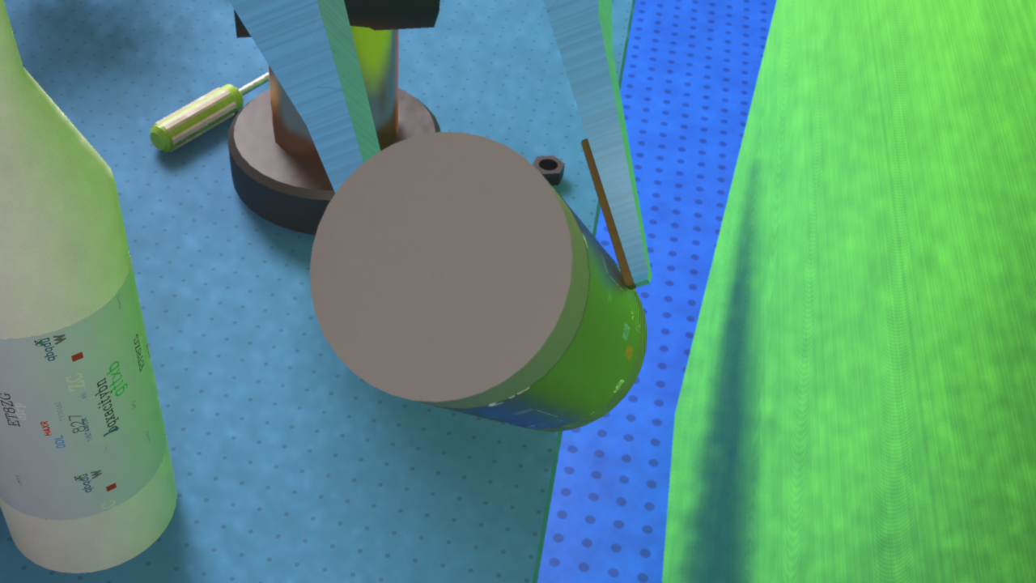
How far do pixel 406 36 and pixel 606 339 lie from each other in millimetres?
700

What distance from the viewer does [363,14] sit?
634mm

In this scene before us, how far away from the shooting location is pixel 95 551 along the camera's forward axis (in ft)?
1.713

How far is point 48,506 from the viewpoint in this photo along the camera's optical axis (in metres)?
0.496

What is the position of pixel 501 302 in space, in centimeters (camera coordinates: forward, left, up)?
(18.9, 0.3, -0.2)

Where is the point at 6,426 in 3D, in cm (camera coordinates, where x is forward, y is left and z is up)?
(46.2, 20.1, -5.3)

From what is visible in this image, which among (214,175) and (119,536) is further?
(214,175)

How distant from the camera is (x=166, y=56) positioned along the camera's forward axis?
845mm

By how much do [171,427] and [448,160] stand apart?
1.448 ft

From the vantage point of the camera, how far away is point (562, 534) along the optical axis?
136.1cm

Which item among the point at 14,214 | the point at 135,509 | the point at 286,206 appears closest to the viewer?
the point at 14,214

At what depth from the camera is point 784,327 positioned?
2.515 ft

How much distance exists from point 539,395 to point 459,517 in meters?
0.369

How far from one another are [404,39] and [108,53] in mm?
213

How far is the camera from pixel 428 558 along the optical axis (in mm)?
550

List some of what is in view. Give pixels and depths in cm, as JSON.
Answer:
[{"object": "nut", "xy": [550, 168], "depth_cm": 77.5}, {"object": "bottle", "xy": [474, 287], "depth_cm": 19.1}]

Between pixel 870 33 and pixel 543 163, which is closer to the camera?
pixel 870 33

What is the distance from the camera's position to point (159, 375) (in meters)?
0.621
